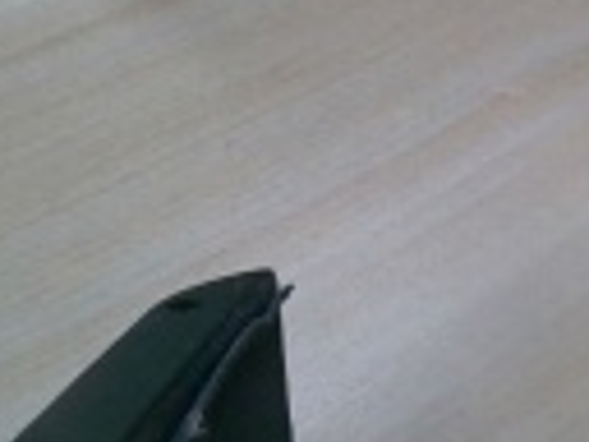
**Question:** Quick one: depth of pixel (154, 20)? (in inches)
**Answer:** Somewhere near 7.0 in.

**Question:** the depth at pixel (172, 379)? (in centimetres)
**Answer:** Its depth is about 8.1 cm.

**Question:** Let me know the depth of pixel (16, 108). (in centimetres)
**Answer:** Its depth is about 16.7 cm.

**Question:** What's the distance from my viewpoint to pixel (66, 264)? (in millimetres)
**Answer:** Approximately 154 mm.

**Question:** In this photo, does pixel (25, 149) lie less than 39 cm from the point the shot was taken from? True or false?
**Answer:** true

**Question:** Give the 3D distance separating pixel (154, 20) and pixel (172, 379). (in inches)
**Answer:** 4.2 in

